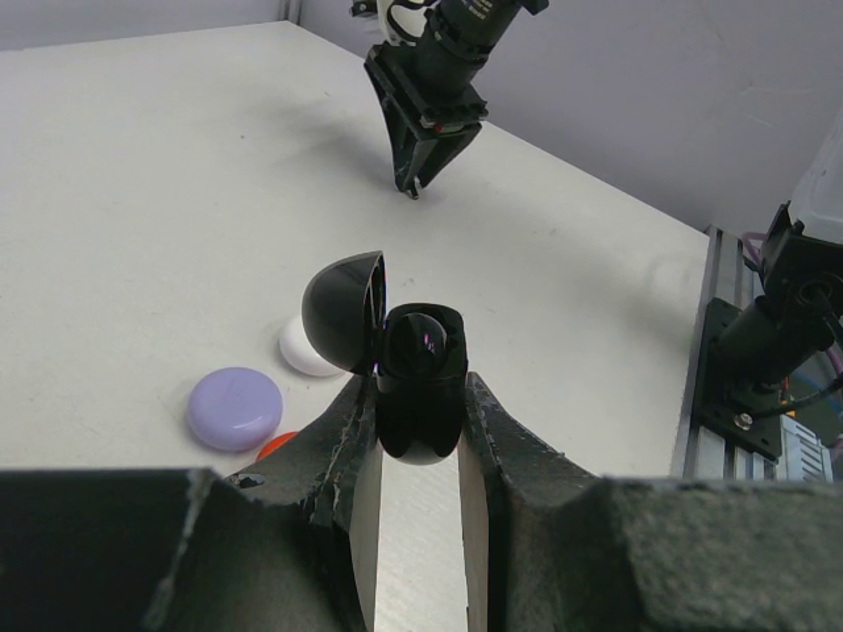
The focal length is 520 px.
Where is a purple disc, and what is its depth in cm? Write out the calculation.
Location: (235, 404)
Endpoints: (189, 409), (282, 409)
Apparent size = 282 − 189 = 93 px
True size ≈ 4.7 cm
Depth = focal length × true size ÷ apparent size = 520 × 4.7 ÷ 93 = 26.3 cm
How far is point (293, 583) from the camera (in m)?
0.058
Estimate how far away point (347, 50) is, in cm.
76.9
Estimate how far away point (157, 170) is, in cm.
43.0
